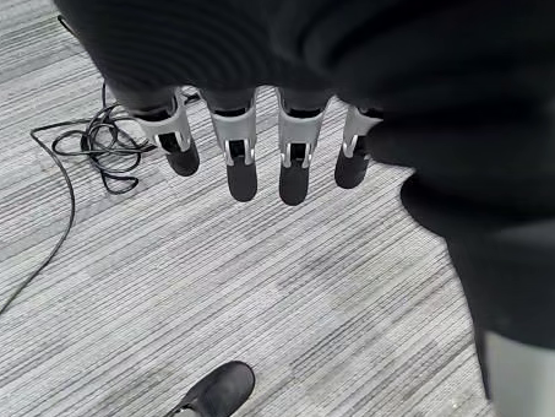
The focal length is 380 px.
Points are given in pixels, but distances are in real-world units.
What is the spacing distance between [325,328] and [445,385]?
220mm

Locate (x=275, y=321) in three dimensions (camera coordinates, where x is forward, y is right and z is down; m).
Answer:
(0.610, -0.004, 0.186)

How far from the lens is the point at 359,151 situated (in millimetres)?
151

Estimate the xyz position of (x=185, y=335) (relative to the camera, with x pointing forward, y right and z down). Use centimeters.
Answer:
(58.4, -14.4, 19.9)

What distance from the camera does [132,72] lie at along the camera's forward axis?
0.257 ft

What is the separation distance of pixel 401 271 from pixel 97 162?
577 mm

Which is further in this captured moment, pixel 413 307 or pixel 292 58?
pixel 413 307

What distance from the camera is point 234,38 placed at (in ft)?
0.22

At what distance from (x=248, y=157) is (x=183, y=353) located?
19.28 inches

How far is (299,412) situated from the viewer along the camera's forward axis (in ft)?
1.84

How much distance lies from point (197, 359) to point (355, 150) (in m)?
0.52

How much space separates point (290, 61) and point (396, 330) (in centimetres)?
64.6

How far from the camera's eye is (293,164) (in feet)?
0.57

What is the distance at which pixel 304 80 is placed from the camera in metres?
0.08

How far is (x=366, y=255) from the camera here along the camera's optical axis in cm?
68.2

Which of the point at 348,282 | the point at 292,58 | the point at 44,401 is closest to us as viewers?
the point at 292,58

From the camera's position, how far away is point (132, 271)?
608mm

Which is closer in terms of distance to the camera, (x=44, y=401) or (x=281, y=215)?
(x=44, y=401)

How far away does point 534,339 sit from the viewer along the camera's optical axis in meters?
0.06

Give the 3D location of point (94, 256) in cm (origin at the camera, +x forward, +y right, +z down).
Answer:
(60.6, -29.2, 7.8)

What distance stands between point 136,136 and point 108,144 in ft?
0.17

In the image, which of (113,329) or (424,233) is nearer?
(113,329)

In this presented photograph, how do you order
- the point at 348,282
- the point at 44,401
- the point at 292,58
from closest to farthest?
the point at 292,58 < the point at 44,401 < the point at 348,282
